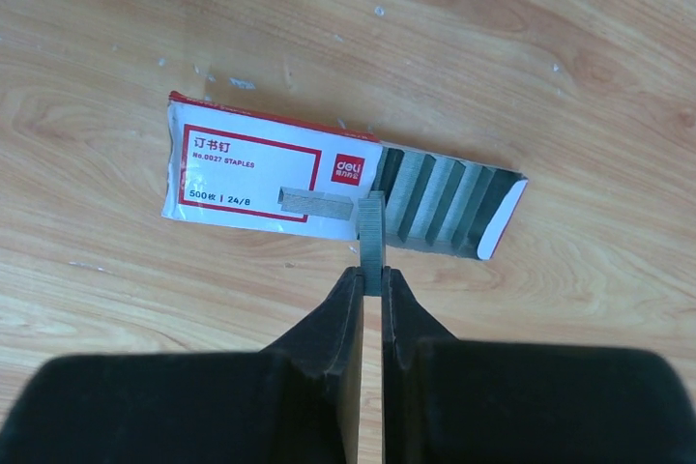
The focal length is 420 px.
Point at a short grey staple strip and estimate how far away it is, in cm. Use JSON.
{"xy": [429, 159], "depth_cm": 15.9}
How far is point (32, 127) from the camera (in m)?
0.146
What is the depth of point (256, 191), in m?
0.141
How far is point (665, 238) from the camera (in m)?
0.194
